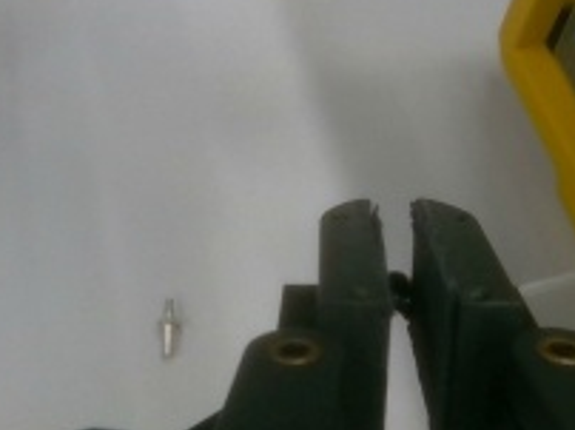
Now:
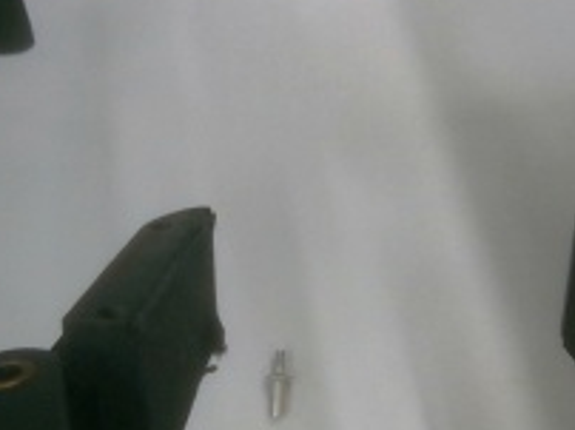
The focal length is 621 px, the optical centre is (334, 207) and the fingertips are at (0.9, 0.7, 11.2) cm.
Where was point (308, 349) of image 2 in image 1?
[195, 297]
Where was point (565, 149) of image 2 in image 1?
[427, 113]
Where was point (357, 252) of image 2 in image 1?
[238, 212]
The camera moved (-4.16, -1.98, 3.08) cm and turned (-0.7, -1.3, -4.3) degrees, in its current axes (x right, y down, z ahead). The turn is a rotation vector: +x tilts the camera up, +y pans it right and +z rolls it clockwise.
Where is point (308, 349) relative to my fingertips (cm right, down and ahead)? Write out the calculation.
In image 1: (195, 297)
Lens distortion: small
With the camera's turn undone = (195, 297) rotated by (0.7, 1.3, 4.3) degrees = (204, 279)
Shift in x = 204 − 308 = -104 px
Pixels from centre = 204 − 334 = -130 px
Depth = (focal length × move right − pixels from centre × move ahead) ÷ shift = (621 × (-4.16) − (-130) × 3.08) ÷ (-104) = (-2583.36 − (-400.4)) ÷ (-104) = -2182.96 ÷ (-104) = 21.0 cm
Right of the camera = (x − centre x) × depth ÷ focal length = (308 − 334) × 21.0 ÷ 621 = -0.9 cm
Down from the camera = (y − centre y) × depth ÷ focal length = (349 − 207) × 21.0 ÷ 621 = 4.8 cm
Offset = (right, down, depth) − fingertips = (-0.9, 4.8, 21.0) − (0.9, 0.7, 11.2) = (-1.8, 4.1, 9.8) cm
Between the fingers? no
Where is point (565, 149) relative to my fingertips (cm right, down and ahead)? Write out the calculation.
In image 1: (427, 113)
Lens distortion: small
With the camera's turn undone = (427, 113) rotated by (0.7, 1.3, 4.3) degrees = (449, 113)
Shift in x = 449 − 565 = -116 px
Pixels from centre = 449 − 334 = 115 px
Depth = (focal length × move right − pixels from centre × move ahead) ÷ shift = (621 × (-4.16) − 115 × 3.08) ÷ (-116) = (-2583.36 − 354.2) ÷ (-116) = -2937.56 ÷ (-116) = 25.3 cm
Right of the camera = (x − centre x) × depth ÷ focal length = (565 − 334) × 25.3 ÷ 621 = 9.4 cm
Down from the camera = (y − centre y) × depth ÷ focal length = (149 − 207) × 25.3 ÷ 621 = -2.4 cm
Offset = (right, down, depth) − fingertips = (9.4, -2.4, 25.3) − (0.9, 0.7, 11.2) = (8.5, -3.1, 14.1) cm
Between the fingers? no
